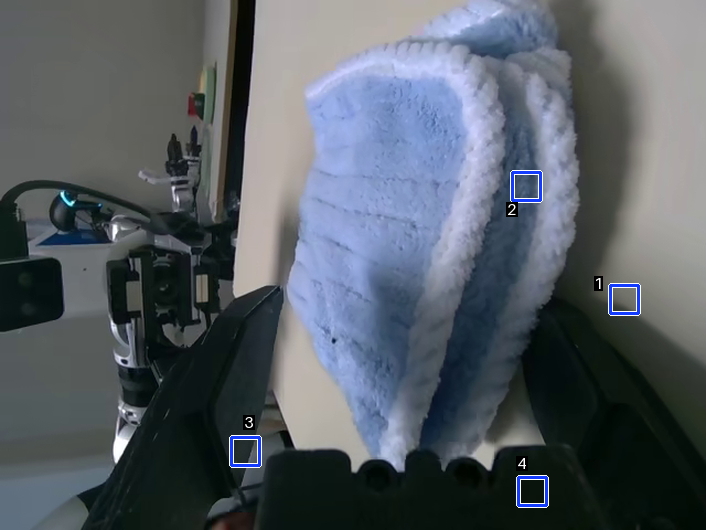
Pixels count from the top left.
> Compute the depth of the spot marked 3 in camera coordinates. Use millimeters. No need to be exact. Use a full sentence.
The distance between the camera and the spot marked 3 comes out to 92 mm.
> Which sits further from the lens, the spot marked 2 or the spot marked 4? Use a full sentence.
Of the spot marked 4 and the spot marked 2, the one with the larger depth is the spot marked 2.
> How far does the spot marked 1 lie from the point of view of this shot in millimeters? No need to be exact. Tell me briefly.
The scene depth at the spot marked 1 is 102 mm.
